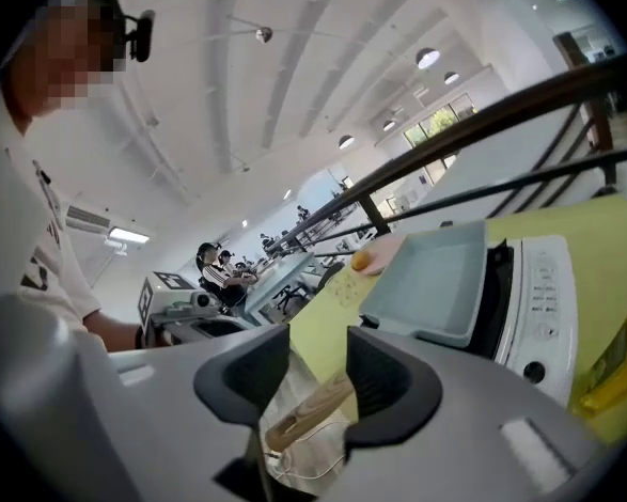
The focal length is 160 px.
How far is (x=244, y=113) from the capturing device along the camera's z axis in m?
2.669

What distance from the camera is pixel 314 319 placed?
563 mm

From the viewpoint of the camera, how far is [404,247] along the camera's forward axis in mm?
290

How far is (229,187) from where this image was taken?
13.444 feet

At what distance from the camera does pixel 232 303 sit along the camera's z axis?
68.68 inches

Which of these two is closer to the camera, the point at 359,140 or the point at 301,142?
the point at 301,142

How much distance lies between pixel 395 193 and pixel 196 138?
7.609 m

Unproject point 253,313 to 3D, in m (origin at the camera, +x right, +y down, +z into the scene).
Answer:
(-0.514, 0.538, 1.302)

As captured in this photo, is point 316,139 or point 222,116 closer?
point 222,116

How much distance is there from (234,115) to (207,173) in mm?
1598

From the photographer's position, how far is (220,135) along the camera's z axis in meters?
2.705

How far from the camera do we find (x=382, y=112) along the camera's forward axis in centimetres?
501.1

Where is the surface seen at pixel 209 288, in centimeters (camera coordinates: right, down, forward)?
(-117.5, 43.6, 164.5)

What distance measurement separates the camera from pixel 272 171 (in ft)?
15.011

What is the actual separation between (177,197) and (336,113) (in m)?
5.473

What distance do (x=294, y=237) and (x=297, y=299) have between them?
1.336 m

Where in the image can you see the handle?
(310, 410)

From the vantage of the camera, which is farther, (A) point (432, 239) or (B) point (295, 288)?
(B) point (295, 288)
